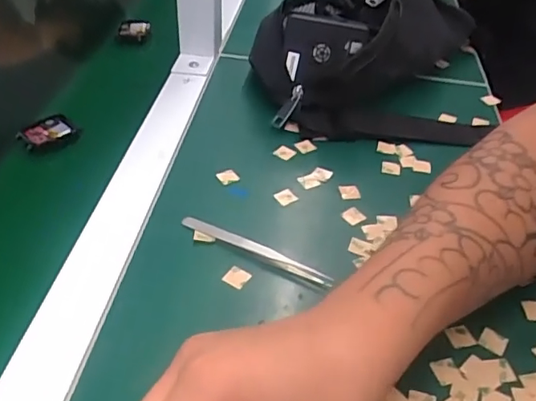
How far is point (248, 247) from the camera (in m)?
0.377
